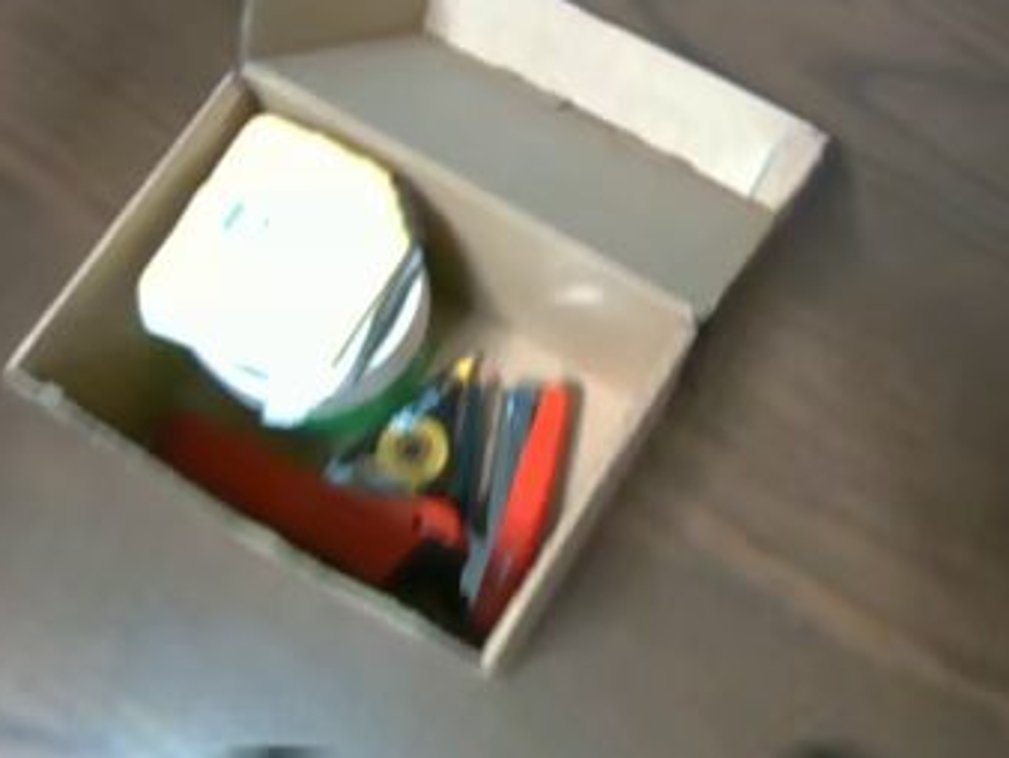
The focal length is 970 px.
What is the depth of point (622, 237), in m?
0.346
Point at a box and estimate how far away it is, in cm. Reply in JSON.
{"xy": [604, 171], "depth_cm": 38.9}
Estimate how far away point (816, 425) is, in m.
0.418
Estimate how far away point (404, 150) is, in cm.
34.0
